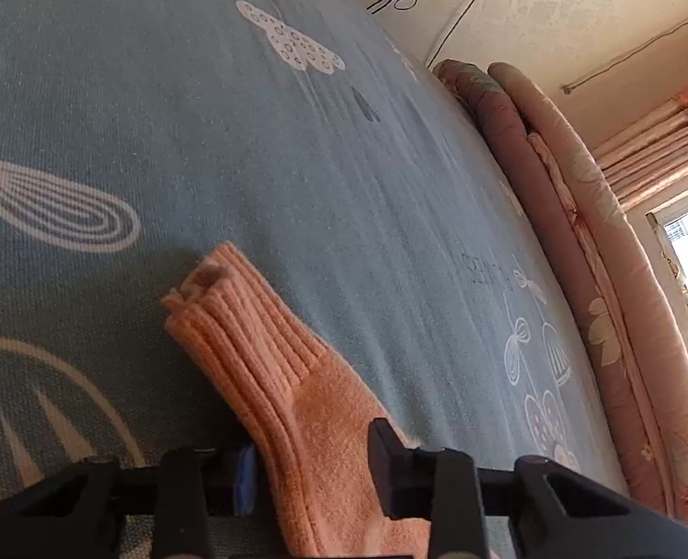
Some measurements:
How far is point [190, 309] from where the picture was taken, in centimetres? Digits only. 13.4
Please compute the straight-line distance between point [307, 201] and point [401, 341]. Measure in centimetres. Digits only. 9.2
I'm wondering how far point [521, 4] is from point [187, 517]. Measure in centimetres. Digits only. 190.6
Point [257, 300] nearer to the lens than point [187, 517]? No
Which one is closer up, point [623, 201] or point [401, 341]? point [401, 341]
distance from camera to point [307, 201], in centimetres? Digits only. 24.8
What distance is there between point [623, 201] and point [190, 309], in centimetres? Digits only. 243.6
